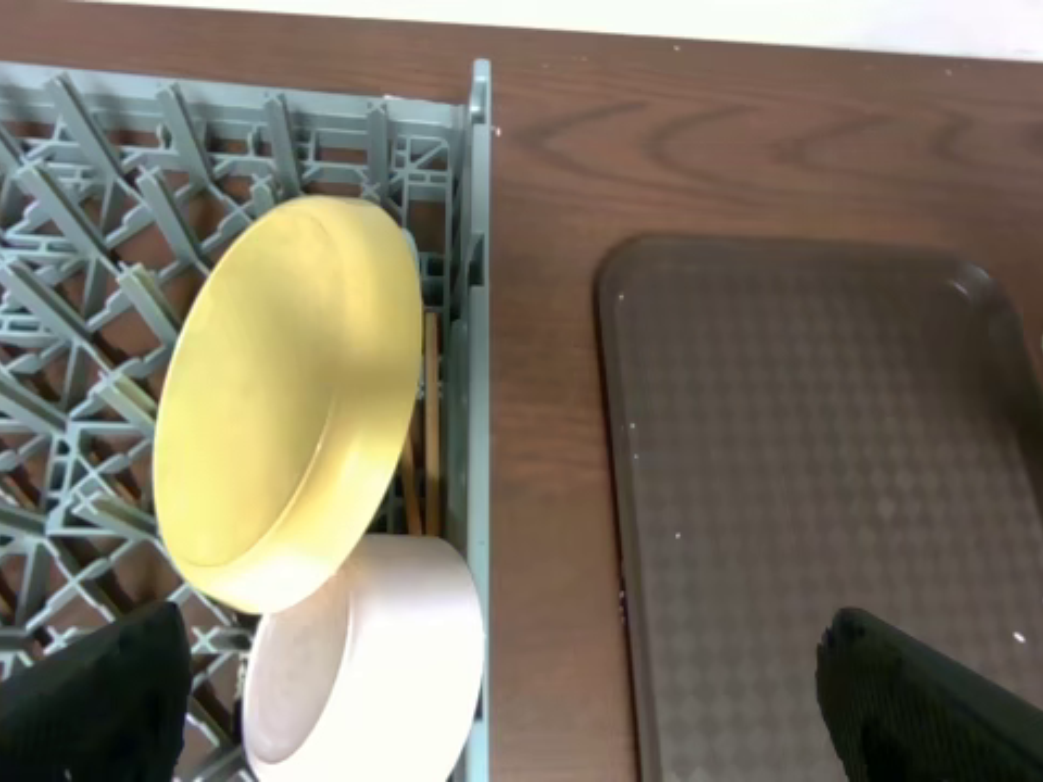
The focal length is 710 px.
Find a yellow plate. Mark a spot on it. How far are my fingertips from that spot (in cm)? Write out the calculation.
Where the fingertips would meet: at (500, 642), depth ≈ 9.5 cm
Yellow plate: at (287, 400), depth ≈ 26.7 cm
Forward = object depth - fingertip depth = 26.7 - 9.5 = 17.2 cm
Right of the fingertips ≈ -8.2 cm
Down from the fingertips ≈ -3.1 cm
Straight-line distance = √(forward² + right² + down²) = √(17.2² + (-8.2)² + (-3.1)²) = 19.3 cm
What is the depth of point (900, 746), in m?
0.078
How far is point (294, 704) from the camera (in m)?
0.262
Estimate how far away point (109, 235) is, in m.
0.402
